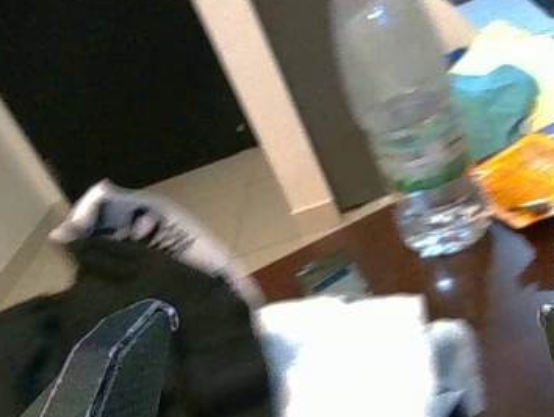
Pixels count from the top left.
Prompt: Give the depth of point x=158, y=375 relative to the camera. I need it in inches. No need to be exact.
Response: approximately 4 in

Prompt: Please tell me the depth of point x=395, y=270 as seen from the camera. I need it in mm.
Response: approximately 519 mm

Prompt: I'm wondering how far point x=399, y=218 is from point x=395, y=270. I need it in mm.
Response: approximately 44 mm

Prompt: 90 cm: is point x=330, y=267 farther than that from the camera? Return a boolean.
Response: false

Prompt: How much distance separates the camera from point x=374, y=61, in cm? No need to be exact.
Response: approximately 45 cm

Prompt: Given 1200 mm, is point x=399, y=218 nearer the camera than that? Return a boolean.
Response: true

